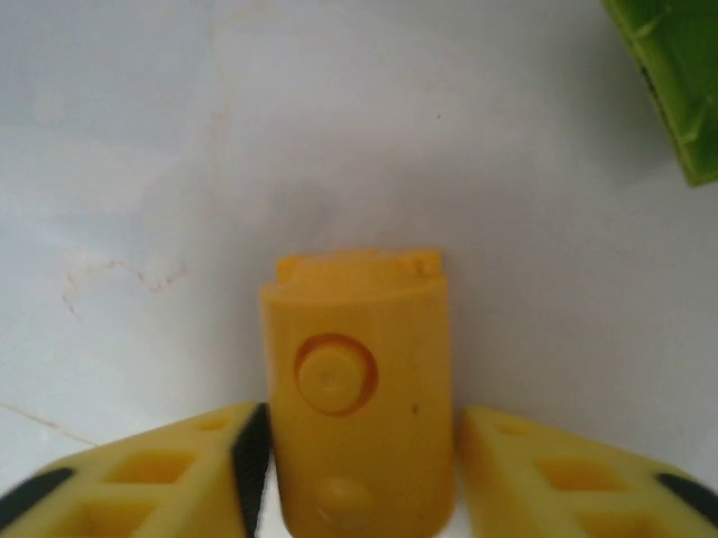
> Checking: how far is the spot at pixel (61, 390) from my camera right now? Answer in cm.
About 11.5 centimeters.
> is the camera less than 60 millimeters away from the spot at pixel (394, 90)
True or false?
False.
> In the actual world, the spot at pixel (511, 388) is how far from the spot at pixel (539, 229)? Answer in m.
About 0.033 meters.
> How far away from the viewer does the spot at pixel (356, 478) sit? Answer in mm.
About 71 millimeters.
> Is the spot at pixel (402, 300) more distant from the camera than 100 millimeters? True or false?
False.
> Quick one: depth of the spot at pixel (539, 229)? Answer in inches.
About 3.3 inches.
